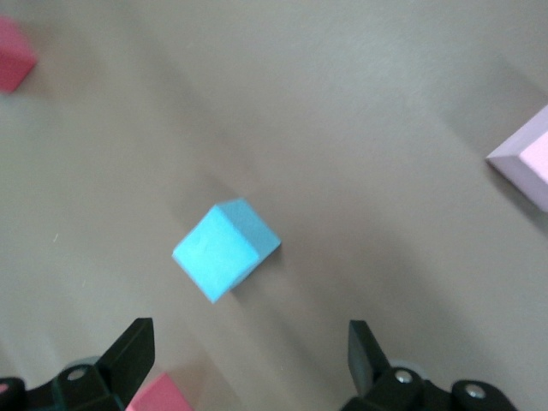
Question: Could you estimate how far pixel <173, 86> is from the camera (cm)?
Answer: 33.8 cm

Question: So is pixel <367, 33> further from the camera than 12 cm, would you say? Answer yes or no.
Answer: Yes

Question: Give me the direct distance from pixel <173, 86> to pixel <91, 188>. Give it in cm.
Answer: 15.8 cm

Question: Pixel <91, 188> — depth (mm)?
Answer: 386 mm

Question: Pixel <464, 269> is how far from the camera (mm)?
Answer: 278 mm

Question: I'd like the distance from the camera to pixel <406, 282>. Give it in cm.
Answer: 29.3 cm

